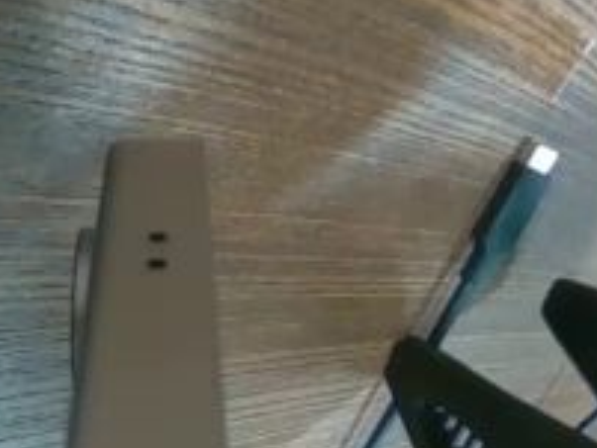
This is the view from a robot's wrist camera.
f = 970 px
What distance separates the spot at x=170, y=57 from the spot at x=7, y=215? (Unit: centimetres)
3.2
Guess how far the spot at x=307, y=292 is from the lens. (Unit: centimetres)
21.1
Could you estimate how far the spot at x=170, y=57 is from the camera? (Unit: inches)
5.4
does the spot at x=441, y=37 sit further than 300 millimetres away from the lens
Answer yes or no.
No.
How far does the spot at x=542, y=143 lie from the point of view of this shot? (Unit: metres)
0.267
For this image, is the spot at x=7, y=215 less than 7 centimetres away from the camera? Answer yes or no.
No.
